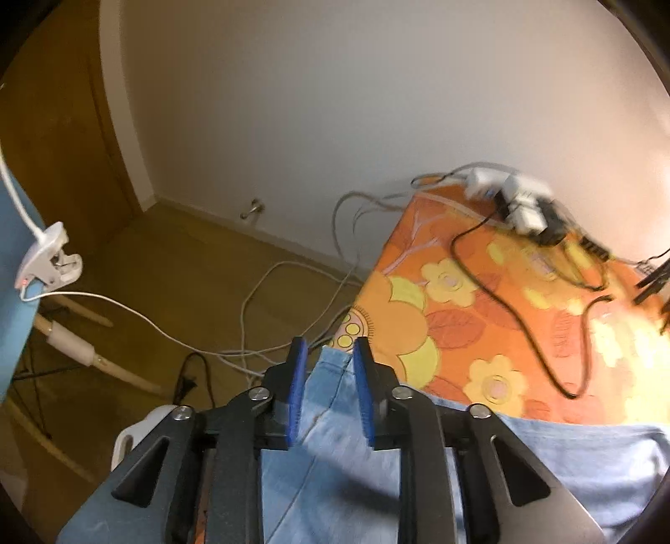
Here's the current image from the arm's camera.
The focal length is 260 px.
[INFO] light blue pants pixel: [331, 419]
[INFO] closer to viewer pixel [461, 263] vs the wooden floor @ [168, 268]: pixel [461, 263]
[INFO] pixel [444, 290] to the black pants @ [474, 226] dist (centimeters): Not in view.
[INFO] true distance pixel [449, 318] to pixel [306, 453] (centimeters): 16.4
